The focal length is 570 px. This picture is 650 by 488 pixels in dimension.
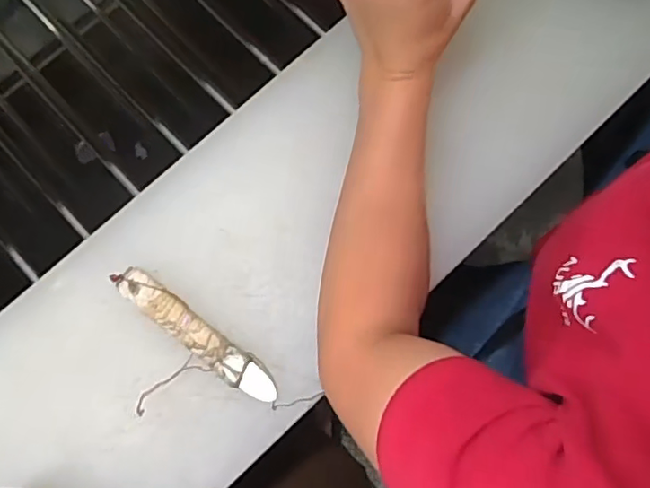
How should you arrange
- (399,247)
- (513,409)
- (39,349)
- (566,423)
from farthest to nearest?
(39,349) → (399,247) → (513,409) → (566,423)

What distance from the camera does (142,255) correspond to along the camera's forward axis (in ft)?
1.650

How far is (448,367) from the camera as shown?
0.328 metres

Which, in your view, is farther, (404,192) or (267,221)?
(267,221)

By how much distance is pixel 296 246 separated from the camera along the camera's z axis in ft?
1.656

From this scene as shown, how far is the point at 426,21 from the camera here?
1.380 ft

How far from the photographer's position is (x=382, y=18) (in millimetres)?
420

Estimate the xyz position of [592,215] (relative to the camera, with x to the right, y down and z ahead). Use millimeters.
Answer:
(168, -18, 359)

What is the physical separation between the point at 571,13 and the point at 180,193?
1.324 feet

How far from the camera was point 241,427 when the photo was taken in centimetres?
46.8

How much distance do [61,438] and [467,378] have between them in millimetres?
349

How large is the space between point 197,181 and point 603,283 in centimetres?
34.1

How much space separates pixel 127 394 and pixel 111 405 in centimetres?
1.6

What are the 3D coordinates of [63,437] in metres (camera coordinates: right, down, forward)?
(-0.218, 0.161, 0.475)

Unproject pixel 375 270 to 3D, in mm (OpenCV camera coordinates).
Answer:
(39, 20, 436)

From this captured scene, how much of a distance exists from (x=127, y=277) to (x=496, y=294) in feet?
1.364

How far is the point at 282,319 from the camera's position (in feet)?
1.606

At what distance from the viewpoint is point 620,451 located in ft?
0.703

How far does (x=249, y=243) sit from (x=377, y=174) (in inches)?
5.14

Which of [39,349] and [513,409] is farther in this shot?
[39,349]

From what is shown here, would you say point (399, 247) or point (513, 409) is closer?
point (513, 409)

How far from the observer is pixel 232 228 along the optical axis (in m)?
0.506

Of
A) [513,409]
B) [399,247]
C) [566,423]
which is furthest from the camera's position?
[399,247]
